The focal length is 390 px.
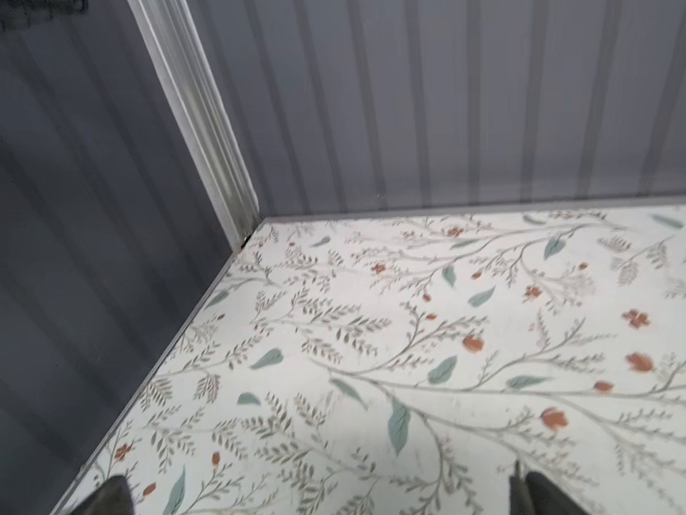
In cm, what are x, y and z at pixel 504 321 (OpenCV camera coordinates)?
(13.1, 5.0, 32.4)

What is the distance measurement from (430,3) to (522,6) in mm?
82

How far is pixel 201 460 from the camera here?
0.917 ft

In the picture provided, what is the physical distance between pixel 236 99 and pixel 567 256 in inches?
16.05

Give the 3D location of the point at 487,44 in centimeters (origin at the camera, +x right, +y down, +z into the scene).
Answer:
(13.9, -19.4, 39.7)

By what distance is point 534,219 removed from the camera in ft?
1.366

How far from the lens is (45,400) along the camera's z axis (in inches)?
12.39

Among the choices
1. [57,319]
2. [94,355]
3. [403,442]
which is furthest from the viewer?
[94,355]

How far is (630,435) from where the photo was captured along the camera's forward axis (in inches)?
9.39

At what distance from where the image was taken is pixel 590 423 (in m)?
0.248

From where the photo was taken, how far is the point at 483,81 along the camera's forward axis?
0.416 m

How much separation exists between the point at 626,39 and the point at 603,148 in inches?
3.75

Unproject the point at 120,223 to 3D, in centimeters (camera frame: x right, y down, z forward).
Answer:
(-23.0, -3.2, 39.0)

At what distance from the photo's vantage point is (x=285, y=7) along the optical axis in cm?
42.2

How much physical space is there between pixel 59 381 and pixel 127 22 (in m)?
0.342

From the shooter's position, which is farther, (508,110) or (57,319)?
(508,110)

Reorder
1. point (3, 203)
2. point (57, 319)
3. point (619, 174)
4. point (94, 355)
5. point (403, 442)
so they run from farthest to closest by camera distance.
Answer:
point (619, 174)
point (94, 355)
point (57, 319)
point (3, 203)
point (403, 442)

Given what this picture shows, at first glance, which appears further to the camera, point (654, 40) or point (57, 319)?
point (654, 40)

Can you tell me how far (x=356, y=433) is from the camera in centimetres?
27.3

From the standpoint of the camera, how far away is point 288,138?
1.663 feet

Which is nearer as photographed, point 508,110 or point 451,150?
point 508,110

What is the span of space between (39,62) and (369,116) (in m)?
0.320

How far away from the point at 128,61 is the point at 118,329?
0.262 m
